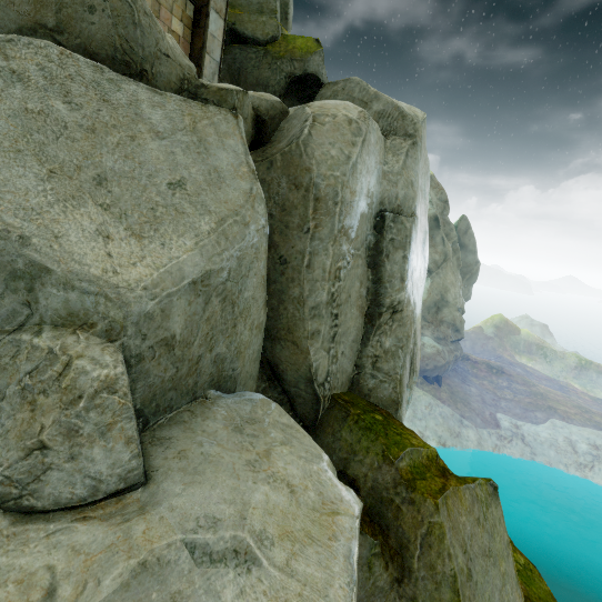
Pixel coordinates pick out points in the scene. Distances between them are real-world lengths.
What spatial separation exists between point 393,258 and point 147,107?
21.3 feet

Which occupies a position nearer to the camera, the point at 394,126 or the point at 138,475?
the point at 138,475

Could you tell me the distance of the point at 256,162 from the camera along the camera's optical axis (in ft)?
24.3

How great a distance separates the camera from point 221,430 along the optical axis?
440cm

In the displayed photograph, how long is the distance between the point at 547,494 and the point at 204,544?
154ft

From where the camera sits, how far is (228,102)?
6.16 meters

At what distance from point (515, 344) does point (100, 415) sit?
80057 mm

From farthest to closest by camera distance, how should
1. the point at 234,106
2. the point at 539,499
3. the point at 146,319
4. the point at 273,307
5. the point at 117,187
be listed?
the point at 539,499, the point at 273,307, the point at 234,106, the point at 117,187, the point at 146,319

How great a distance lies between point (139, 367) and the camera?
3.82m

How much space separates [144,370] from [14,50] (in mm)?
3762

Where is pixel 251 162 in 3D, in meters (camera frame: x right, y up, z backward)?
(-0.77, 2.17, -5.44)

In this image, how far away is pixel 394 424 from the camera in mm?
8320

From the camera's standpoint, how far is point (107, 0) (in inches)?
178

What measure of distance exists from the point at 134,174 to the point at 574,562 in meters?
44.0

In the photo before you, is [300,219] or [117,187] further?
[300,219]

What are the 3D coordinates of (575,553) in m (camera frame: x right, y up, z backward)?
(23.28, -21.32, -31.97)

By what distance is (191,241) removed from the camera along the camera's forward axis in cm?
443

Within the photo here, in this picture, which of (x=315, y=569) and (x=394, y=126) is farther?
(x=394, y=126)

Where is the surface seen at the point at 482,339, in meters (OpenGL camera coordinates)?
(35.06, -7.23, -70.26)

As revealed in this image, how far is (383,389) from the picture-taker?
9.36 metres

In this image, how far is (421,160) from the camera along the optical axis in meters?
11.2

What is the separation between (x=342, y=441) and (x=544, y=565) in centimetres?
3716

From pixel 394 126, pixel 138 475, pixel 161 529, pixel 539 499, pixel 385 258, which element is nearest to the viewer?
pixel 161 529
